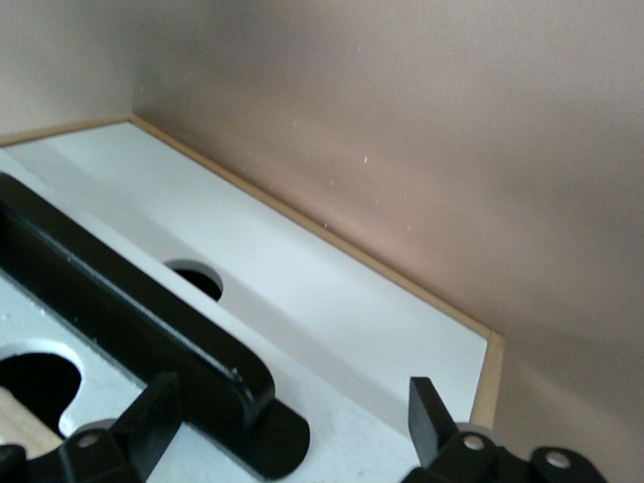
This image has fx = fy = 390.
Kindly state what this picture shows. The picture shows a close view of white panels with round holes and a long black handle-like piece, with dark gripper fingers at the bottom edge.
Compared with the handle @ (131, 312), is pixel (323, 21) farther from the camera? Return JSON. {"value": true}
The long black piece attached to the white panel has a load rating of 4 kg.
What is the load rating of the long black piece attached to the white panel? The load rating of the long black piece is 4 kg.
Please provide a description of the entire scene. The photograph presents a tilted view of white panels with round holes, one of which carries a long black piece resembling a handle. A light brown edging runs along the border of the white surface, beyond which lies a plain greyish-brown surface. Two dark gripper fingers with visible screws extend into the lower part of the view.
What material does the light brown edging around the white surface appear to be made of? It appears to be wood.
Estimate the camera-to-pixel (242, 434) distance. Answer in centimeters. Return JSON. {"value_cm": 15.2}
